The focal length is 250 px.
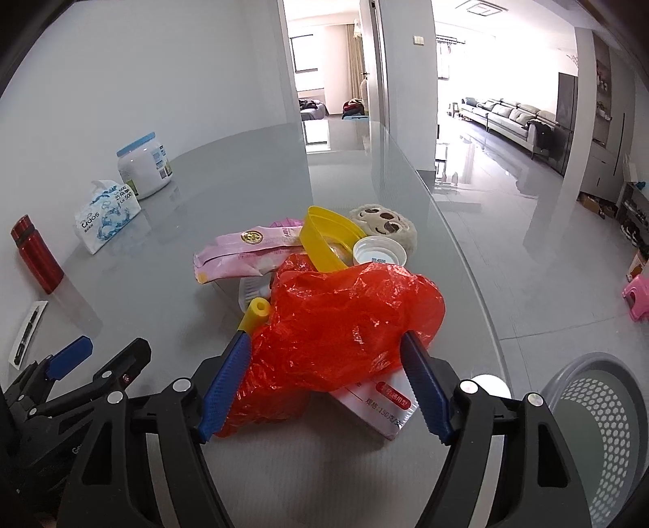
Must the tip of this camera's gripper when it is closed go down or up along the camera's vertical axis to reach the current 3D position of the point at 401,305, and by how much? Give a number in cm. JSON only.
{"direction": "up", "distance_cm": 2.4}

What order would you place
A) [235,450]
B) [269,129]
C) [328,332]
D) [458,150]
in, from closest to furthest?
[328,332] < [235,450] < [269,129] < [458,150]

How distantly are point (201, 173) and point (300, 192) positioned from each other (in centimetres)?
37.1

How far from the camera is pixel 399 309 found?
110 mm

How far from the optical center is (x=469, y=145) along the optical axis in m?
2.962

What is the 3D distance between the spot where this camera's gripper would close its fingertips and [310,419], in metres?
0.060

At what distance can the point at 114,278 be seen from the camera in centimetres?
28.7

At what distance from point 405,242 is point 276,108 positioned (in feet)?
7.093

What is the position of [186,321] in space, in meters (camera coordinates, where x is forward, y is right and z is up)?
(0.216, -0.137, -0.043)

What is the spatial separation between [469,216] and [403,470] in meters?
1.889

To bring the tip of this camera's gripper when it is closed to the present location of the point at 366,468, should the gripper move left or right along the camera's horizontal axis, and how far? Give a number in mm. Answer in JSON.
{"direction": "right", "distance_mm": 24}

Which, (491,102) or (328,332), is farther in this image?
(491,102)

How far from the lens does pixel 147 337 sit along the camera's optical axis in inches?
8.05

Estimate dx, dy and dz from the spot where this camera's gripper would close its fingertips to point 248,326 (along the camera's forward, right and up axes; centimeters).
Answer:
(0.5, -4.4, 0.9)

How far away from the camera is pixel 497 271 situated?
1.187m

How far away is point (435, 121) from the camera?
1693 millimetres

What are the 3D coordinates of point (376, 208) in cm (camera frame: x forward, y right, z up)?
(23.5, 5.0, 6.8)

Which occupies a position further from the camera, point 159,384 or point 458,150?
point 458,150

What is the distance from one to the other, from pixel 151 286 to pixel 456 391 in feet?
1.077

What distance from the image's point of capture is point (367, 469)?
11.6 centimetres

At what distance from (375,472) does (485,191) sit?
8.056 feet

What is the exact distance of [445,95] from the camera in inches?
176.54

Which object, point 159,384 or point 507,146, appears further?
point 507,146

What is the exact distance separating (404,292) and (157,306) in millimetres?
258

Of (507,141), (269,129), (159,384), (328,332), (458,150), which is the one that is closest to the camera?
(328,332)

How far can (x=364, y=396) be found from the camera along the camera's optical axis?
11.7 centimetres

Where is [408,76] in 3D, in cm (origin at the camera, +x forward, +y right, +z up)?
(143.6, 66.8, 161.6)
